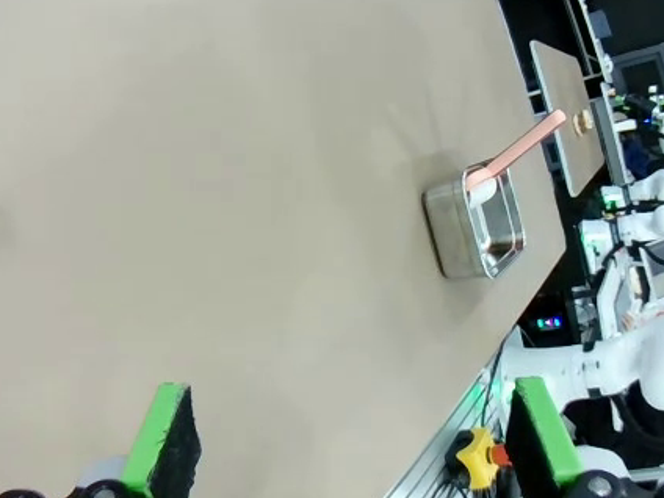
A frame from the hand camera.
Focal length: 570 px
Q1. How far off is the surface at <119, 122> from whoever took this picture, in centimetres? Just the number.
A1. 31.5

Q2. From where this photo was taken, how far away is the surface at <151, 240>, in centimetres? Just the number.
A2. 32.3

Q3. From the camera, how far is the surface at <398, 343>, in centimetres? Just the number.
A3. 52.6

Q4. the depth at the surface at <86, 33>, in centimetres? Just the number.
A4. 30.3

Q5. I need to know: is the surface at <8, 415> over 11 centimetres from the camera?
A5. yes

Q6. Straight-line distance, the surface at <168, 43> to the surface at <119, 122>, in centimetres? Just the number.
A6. 7.7

